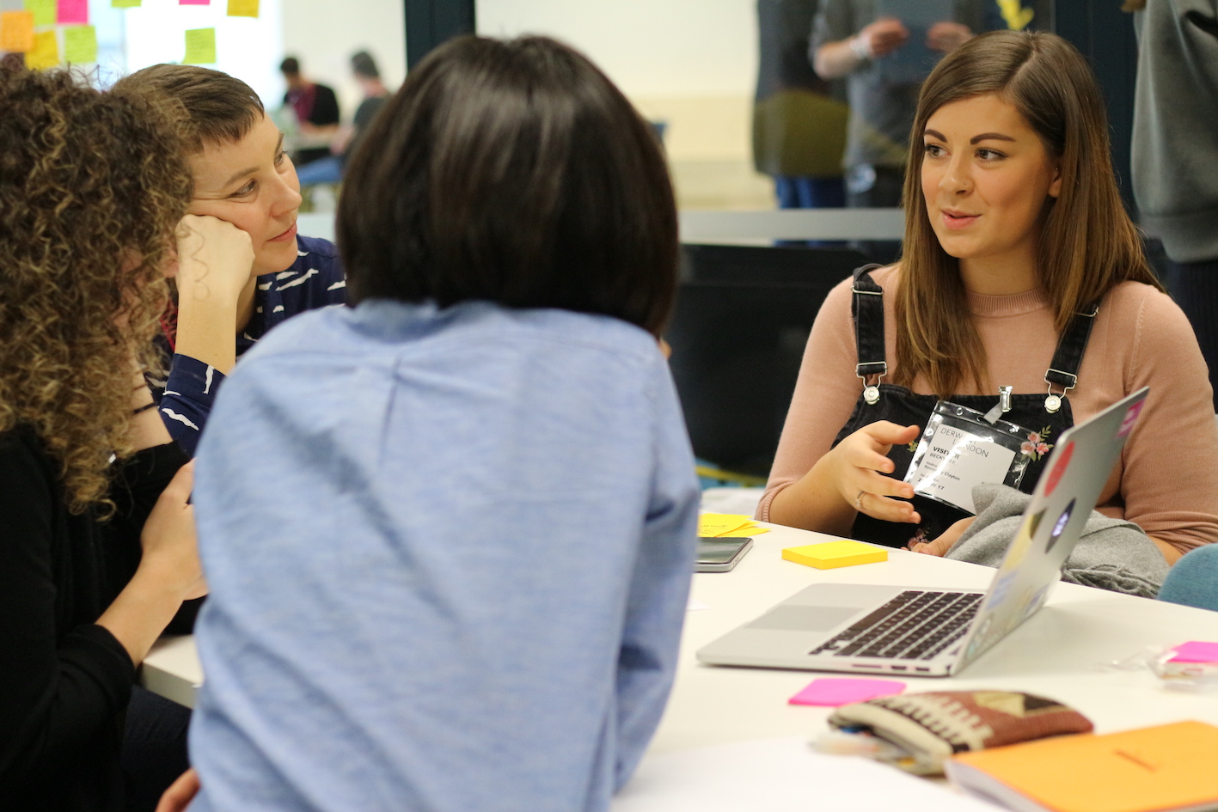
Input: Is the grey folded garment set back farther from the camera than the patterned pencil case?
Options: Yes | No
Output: Yes
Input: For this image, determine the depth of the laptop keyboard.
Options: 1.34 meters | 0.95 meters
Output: 1.34 meters
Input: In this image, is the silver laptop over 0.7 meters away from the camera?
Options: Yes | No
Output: Yes
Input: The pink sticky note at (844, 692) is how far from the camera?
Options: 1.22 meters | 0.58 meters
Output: 1.22 meters
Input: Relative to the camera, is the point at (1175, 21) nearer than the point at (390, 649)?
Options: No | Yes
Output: No
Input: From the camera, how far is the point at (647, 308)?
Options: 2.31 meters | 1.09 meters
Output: 1.09 meters
